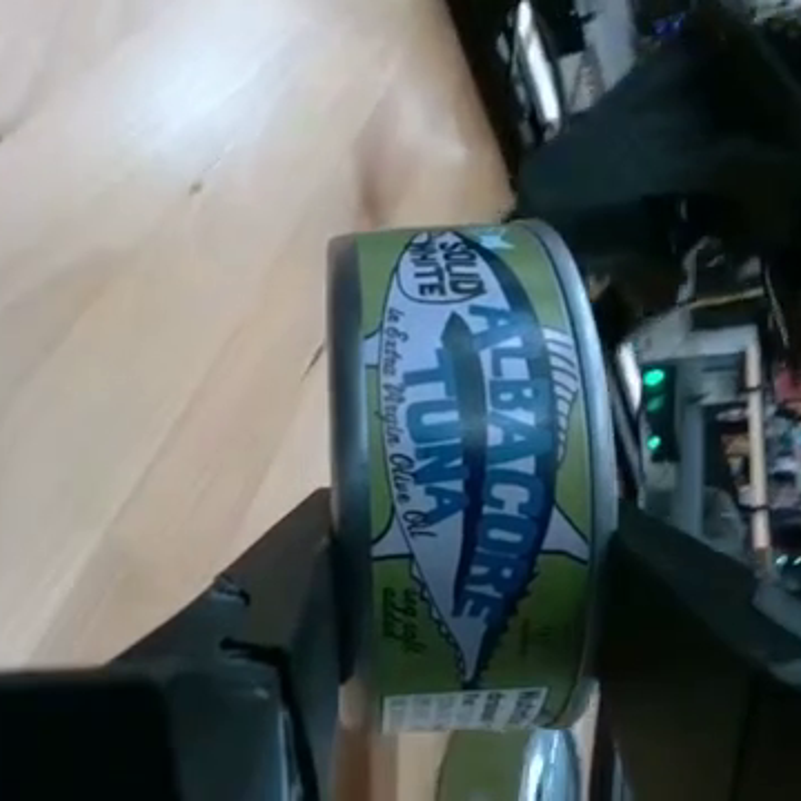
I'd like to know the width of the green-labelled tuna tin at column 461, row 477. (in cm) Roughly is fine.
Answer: 3 cm
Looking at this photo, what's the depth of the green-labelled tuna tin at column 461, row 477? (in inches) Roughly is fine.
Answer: 3 in
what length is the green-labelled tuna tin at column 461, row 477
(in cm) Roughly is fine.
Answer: 7 cm
